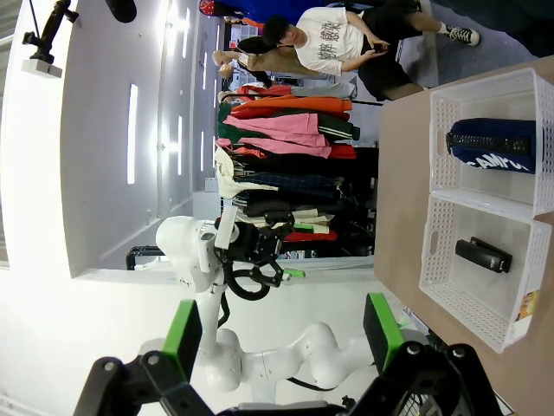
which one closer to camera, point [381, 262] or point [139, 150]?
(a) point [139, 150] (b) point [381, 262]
b
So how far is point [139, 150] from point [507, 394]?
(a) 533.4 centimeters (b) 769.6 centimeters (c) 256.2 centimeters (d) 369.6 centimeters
d
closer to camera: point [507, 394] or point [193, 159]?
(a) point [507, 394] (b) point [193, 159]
a
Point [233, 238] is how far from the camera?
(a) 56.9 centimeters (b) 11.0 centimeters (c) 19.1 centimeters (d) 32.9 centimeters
a
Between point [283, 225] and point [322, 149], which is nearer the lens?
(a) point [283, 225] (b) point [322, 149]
a
